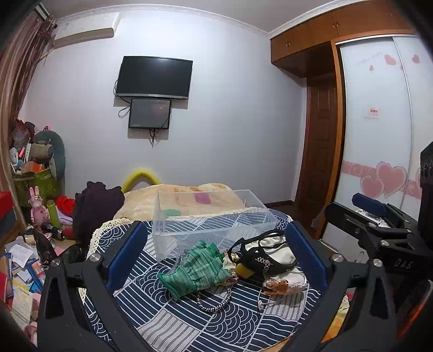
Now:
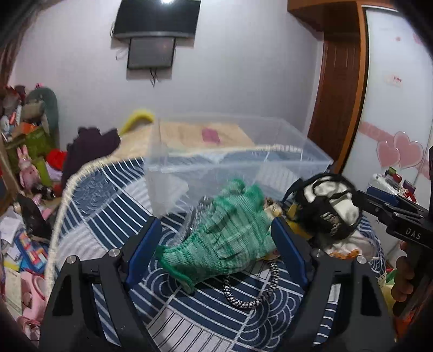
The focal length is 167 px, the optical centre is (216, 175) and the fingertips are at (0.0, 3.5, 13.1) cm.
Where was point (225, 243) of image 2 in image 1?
[194, 272]
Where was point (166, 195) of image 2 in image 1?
[165, 248]
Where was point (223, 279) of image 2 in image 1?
[197, 295]
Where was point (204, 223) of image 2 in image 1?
[184, 262]
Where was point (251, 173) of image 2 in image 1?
[222, 233]
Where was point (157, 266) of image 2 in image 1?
[159, 287]
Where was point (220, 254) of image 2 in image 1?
[192, 278]
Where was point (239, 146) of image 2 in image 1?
[219, 210]
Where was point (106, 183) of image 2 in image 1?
[124, 237]
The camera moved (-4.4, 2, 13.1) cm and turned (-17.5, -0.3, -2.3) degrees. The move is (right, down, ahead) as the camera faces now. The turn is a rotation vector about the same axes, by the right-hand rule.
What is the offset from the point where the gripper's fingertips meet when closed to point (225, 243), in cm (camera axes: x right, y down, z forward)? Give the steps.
Match in image 1: (194, 272)
Lens distortion: too large to triangulate
Depth: about 12.4 cm
Right of the camera: about 0.7 cm
Down from the camera: about 5.4 cm
From the fingertips = (right, down, depth) - fingertips = (0.7, 5.4, 12.4) - (0.0, 3.5, 13.1) = (0.7, 1.9, -0.7) cm
Between the fingers? maybe
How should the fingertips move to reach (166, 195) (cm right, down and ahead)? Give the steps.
Match in image 1: (165, 248)
Lens distortion: too large to triangulate
Depth: about 16.9 cm
Right of the camera: about -5.2 cm
Down from the camera: about 2.1 cm
From the fingertips = (right, down, depth) - fingertips = (-5.2, 2.1, 16.9) - (0.0, 3.5, 13.1) = (-5.2, -1.4, 3.8) cm
Between the fingers? no
